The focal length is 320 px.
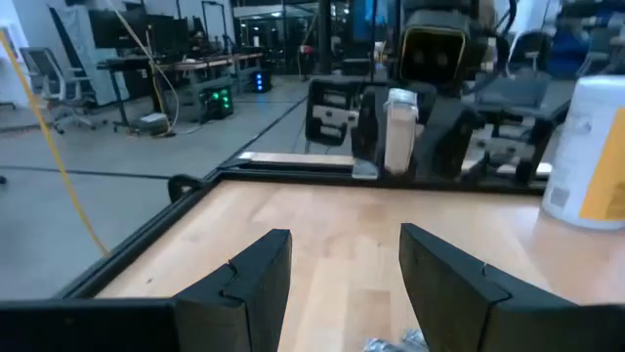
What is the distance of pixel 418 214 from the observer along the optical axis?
52.4 centimetres

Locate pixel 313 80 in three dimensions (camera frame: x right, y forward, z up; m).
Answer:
(-0.001, 0.275, 0.085)

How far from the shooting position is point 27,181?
9.275ft

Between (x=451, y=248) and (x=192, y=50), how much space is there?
532.4 cm

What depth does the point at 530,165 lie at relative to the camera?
0.241 metres

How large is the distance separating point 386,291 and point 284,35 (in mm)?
5912

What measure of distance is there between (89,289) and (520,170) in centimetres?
46.5

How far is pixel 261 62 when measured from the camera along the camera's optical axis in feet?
18.728

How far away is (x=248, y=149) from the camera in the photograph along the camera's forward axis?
3.444 m

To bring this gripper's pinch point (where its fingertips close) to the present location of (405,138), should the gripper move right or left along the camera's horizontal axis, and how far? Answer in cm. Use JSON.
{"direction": "right", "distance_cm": 4.7}

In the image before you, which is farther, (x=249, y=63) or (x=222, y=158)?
(x=249, y=63)

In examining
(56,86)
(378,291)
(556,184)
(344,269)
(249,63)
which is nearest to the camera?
(378,291)

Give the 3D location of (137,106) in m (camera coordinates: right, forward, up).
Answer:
(-2.597, 4.588, 1.065)

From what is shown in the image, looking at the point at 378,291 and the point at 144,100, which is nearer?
the point at 378,291

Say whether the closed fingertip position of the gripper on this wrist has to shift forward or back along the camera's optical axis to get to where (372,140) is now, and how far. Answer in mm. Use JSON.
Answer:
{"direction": "forward", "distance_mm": 144}

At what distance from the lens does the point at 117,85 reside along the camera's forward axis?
159.36 inches

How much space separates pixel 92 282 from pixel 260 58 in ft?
19.120

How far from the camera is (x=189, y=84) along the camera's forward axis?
4.458 meters

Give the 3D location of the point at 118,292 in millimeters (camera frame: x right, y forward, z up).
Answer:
(-236, 376, -136)

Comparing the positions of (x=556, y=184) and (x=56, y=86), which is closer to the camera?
(x=556, y=184)

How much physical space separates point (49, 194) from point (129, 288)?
9.727 feet

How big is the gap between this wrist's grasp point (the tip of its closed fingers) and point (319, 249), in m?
0.345

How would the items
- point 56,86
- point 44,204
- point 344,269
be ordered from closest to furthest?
point 344,269
point 44,204
point 56,86

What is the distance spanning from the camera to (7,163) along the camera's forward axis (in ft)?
10.650

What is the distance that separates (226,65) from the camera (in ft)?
17.012

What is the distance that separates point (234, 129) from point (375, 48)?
336.2 cm

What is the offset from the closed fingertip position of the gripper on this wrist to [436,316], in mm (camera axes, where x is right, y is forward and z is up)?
(21, -29, -16)
